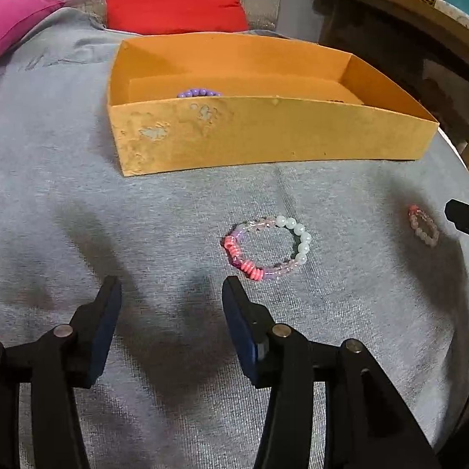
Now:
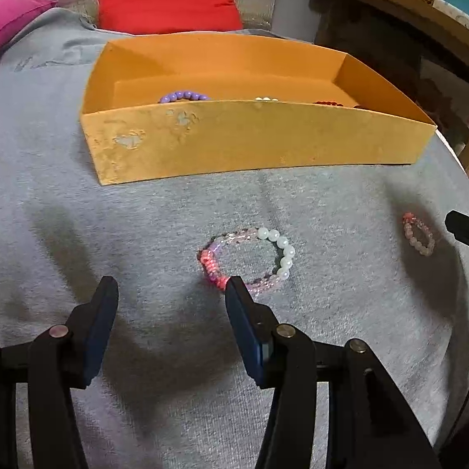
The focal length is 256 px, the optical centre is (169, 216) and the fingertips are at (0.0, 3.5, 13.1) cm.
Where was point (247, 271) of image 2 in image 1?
[267, 256]
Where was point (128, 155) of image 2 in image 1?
[152, 147]
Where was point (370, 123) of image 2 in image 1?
[377, 120]
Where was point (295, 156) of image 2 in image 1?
[307, 151]
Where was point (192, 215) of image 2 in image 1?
[213, 204]
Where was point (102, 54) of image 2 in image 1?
[118, 52]
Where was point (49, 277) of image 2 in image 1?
[72, 265]
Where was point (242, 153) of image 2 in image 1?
[258, 147]
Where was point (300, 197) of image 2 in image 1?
[312, 189]
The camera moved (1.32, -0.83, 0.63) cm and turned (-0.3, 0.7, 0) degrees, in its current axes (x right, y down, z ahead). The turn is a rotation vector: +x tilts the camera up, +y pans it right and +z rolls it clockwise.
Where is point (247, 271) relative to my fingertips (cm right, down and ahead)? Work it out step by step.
Match in image 1: (267, 256)
Lens distortion: too large to triangulate
Depth ≈ 14.6 cm
Right of the camera ≈ 4.6 cm
Down from the camera ≈ 3.3 cm
From the fingertips = (right, down, depth) − fingertips = (4.6, 3.3, 14.6) − (0.0, 3.5, 13.1) = (4.6, -0.2, 1.5) cm
Would the fingertips close on that exact spot? maybe
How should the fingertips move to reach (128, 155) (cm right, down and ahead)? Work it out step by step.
Match in image 1: (152, 147)
Lens distortion: small
Corrected for the turn = (152, 147) rotated by (0.3, -0.7, 0) degrees = (149, 145)
Disparity in x = 149 − 128 = 21 px
Pixels from centre = 149 − 169 = -20 px
Depth = (focal length × move right − pixels from centre × move ahead) ÷ disparity = (256 × 1.32 − (-20) × 0.63) ÷ 21 = (337.92 − (-12.6)) ÷ 21 = 350.52 ÷ 21 = 16.7 cm
Right of the camera = (x − centre x) × depth ÷ focal length = (128 − 169) × 16.7 ÷ 256 = -2.7 cm
Down from the camera = (y − centre y) × depth ÷ focal length = (155 − 216) × 16.7 ÷ 256 = -4.0 cm
From the fingertips = (right, down, depth) − fingertips = (-2.7, -4.0, 16.7) − (0.0, 3.5, 13.1) = (-2.7, -7.5, 3.6) cm
Would the fingertips close on that exact spot? no
